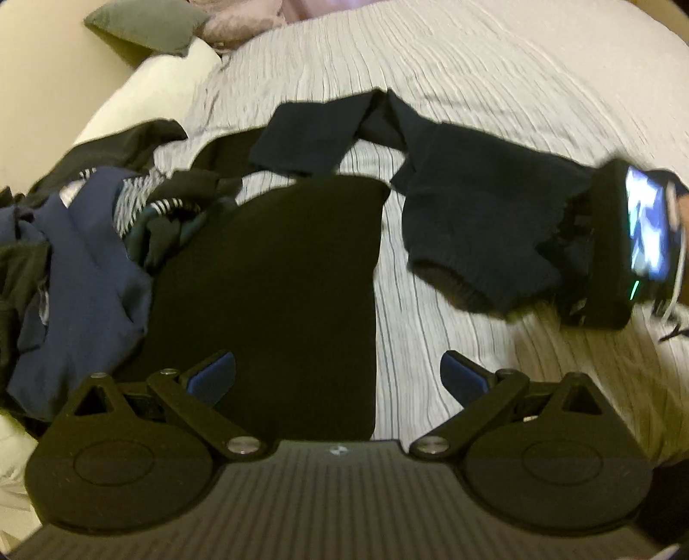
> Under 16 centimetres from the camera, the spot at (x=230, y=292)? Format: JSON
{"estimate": false}
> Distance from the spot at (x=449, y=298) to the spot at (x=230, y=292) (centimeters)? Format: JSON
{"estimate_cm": 20.5}
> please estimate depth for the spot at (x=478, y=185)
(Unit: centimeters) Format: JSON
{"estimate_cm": 34.1}
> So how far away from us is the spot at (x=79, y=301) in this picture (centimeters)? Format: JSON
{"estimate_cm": 24.8}
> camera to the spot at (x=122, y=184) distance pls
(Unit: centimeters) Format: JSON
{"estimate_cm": 32.0}
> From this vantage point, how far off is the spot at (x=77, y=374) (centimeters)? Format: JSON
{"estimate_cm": 22.2}
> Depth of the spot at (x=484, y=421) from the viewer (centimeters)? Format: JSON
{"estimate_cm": 6.8}
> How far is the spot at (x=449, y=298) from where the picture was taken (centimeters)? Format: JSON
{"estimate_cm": 30.1}
